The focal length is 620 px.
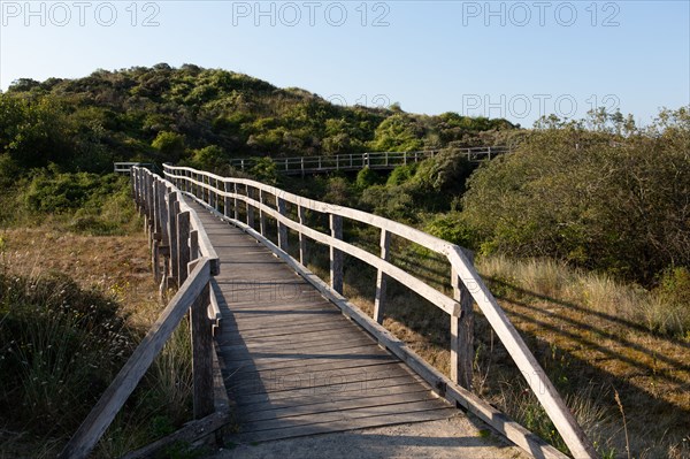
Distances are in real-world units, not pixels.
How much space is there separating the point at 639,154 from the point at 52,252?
38.9 ft

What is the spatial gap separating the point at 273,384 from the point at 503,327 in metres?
1.79

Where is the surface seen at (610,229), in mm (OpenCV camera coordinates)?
(4867, 0, 11297)

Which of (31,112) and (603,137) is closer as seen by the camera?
(603,137)

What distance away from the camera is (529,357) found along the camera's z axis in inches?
134

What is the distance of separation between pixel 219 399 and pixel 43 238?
12.4 metres

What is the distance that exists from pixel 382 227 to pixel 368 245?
1342cm

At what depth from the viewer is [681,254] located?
1037 centimetres

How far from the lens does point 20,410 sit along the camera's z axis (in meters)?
3.71

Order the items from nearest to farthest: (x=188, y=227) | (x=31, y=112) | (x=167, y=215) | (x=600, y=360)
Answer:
(x=188, y=227), (x=600, y=360), (x=167, y=215), (x=31, y=112)

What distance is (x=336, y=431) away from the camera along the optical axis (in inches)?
148

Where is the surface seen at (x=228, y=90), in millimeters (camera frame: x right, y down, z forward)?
(-10920, -13018, 57562)

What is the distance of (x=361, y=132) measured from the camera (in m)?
49.3

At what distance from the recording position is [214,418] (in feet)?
11.8

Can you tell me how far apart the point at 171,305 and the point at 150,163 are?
27491 mm

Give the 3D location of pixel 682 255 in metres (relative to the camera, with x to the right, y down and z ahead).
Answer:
(5.67, 0.44, 10.34)

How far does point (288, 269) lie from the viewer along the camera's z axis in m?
8.75

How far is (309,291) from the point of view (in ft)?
24.3

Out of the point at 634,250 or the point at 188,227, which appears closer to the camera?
the point at 188,227

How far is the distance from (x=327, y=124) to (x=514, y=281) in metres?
41.2

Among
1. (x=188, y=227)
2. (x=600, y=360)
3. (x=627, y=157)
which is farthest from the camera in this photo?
(x=627, y=157)

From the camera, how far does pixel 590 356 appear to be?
7.85 metres

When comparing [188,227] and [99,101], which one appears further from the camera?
[99,101]
